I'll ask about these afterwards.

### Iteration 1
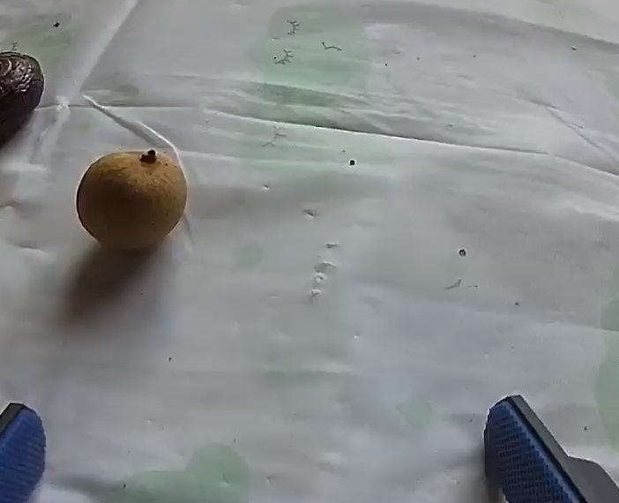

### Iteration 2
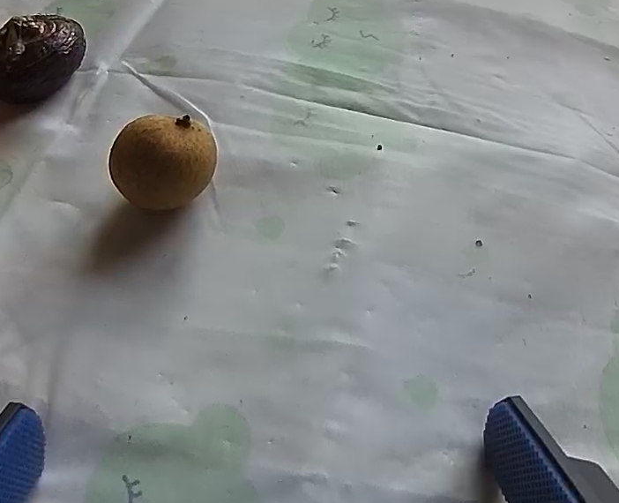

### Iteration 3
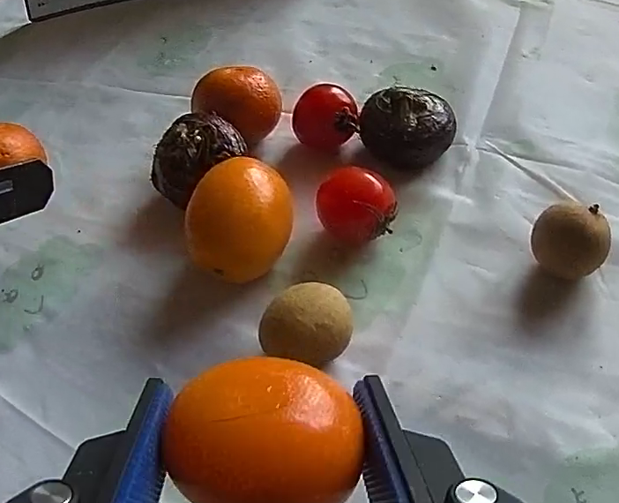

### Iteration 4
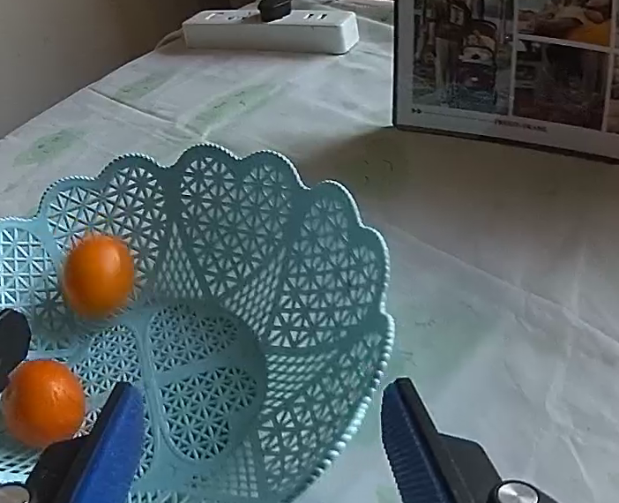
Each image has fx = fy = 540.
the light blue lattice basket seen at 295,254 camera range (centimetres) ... 24.8
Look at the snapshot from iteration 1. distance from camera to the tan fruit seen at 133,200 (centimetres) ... 12.6
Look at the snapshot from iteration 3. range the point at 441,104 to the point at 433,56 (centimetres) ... 7.3
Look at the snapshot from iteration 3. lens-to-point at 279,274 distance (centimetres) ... 18.9
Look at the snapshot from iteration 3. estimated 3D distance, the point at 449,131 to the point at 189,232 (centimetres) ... 10.9
